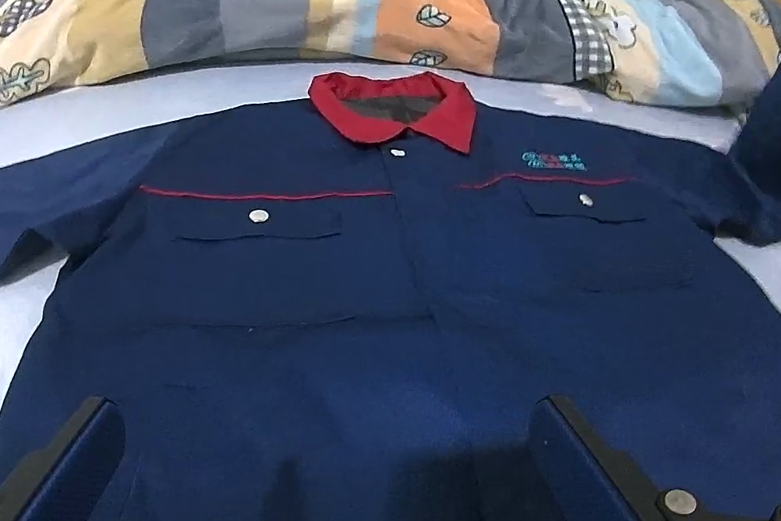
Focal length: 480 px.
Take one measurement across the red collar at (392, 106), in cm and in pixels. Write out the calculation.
Physical size ≈ 17.1 cm
Edges: (311, 99), (475, 115)
Size in the image = sqrt((475 - 311)^2 + (115 - 99)^2) = 165 px
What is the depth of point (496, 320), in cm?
26.7
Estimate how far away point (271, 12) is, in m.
0.55
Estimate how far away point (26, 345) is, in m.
0.24
